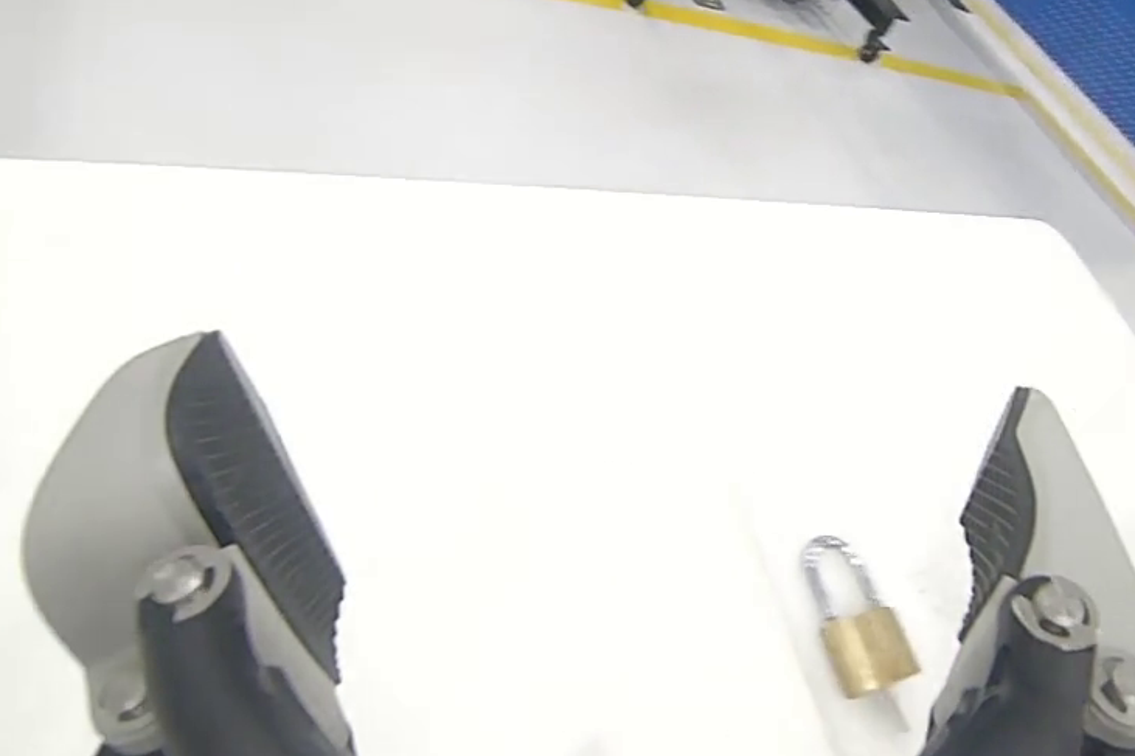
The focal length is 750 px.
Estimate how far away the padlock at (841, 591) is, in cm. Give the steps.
True span ~ 7.8 cm
Opposite edges: (818, 538), (885, 688)
Span in the image = sqrt((885 - 818)**2 + (688 - 538)**2) = 164 px
Distance = focal length * true span / span in the image = 750 * 7.8 / 164 = 35.7 cm
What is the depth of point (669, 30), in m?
2.123
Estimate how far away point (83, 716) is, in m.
0.221
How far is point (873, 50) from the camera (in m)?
2.591
